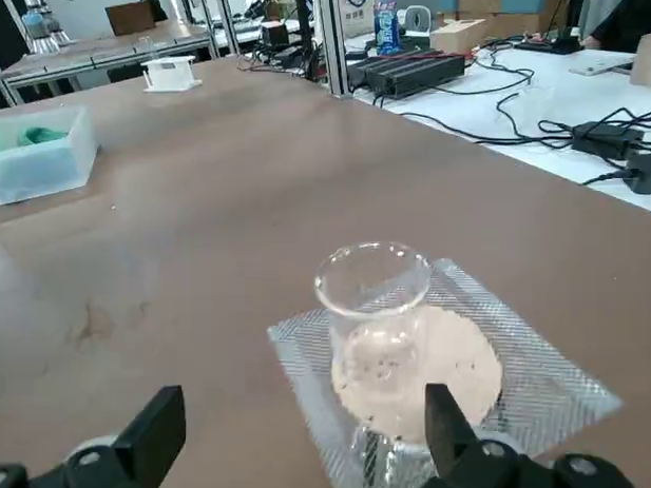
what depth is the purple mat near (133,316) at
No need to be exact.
I can't find the purple mat in this picture.
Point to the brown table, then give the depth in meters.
(202,262), 0.53 metres
